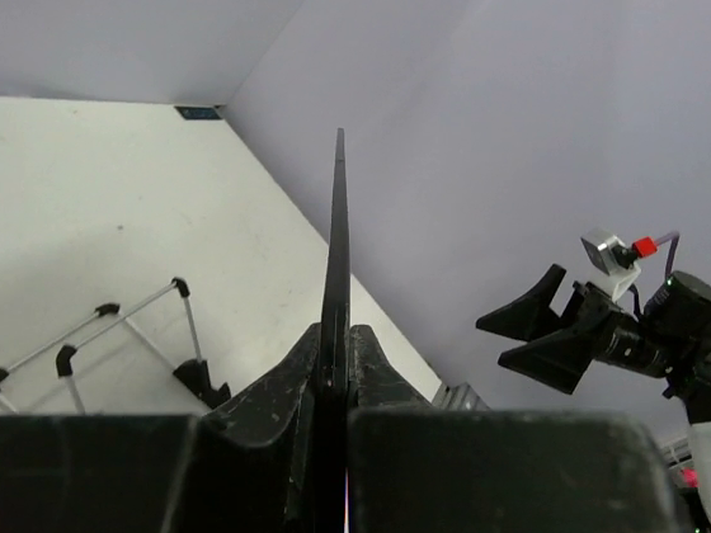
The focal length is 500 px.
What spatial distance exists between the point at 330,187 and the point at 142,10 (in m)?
0.43

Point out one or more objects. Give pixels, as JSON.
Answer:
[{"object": "black wire easel stand", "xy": [65, 362]}, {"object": "board", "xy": [338, 223]}]

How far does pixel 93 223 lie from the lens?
605 mm

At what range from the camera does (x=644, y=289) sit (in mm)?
800

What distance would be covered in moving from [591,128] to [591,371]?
422mm

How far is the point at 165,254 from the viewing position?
657mm

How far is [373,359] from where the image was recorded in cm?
11.1

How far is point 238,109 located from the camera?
1021mm

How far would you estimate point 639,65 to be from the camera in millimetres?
731

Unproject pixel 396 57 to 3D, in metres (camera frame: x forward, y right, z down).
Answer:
(0.871, 0.072, -0.363)

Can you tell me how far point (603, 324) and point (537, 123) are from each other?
44.1 cm

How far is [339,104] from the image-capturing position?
0.93 meters

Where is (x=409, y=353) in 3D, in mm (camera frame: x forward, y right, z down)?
(920, 100, 161)

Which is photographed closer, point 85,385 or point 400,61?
point 85,385

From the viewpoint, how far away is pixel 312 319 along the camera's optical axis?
0.79 metres

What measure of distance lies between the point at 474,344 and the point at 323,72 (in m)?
0.59

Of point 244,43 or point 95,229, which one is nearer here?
point 95,229

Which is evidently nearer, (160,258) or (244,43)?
(160,258)
